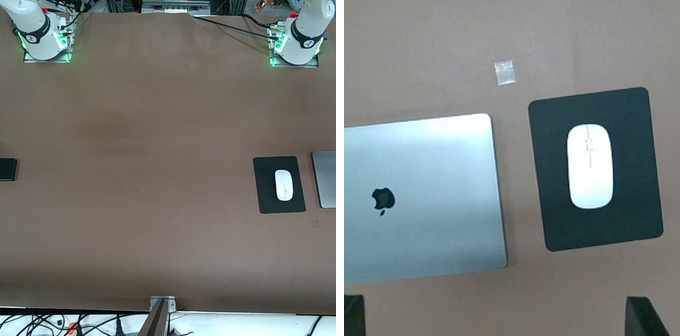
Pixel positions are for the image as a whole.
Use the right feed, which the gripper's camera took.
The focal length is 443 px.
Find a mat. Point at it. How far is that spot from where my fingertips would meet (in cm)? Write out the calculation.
Where the fingertips would meet: pixel (496, 307), depth ≈ 16.4 cm
Mat: pixel (635, 215), depth ≈ 60.4 cm
Ahead = object depth - fingertip depth = 60.4 - 16.4 = 44.0 cm
Right of the fingertips ≈ 16.2 cm
Down from the fingertips ≈ 4.1 cm
Distance = √(ahead² + right² + down²) = √(44.0² + 16.2² + 4.1²) = 47.1 cm
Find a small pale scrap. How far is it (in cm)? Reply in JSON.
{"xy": [504, 70], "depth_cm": 59.3}
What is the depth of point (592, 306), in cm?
61.1
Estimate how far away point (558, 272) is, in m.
0.61
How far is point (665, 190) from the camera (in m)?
0.60
